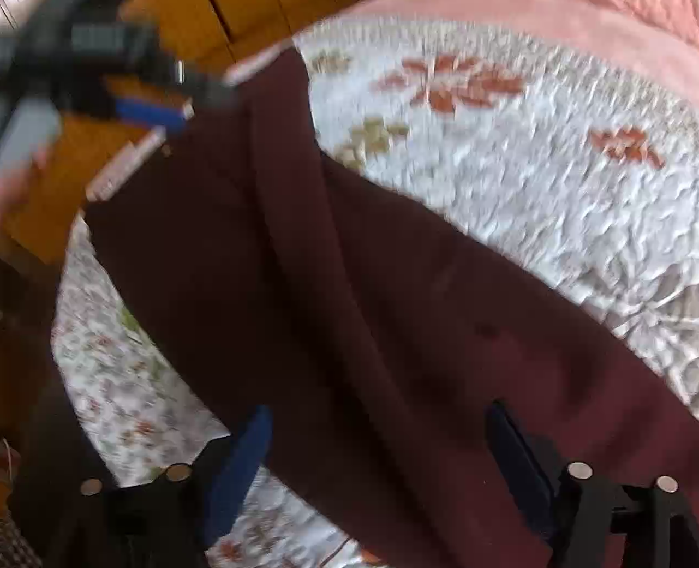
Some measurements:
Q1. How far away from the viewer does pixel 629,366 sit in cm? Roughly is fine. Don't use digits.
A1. thirteen centimetres

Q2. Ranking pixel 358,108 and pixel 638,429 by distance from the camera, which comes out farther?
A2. pixel 358,108

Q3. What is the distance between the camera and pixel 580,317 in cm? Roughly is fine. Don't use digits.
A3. fifteen centimetres

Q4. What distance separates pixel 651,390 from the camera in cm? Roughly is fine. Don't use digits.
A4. twelve centimetres

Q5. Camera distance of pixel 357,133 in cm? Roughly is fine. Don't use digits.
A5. twenty-nine centimetres

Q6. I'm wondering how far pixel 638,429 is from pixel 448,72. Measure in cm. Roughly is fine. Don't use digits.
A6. thirty-eight centimetres

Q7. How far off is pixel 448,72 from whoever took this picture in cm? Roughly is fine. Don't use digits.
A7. thirty-two centimetres

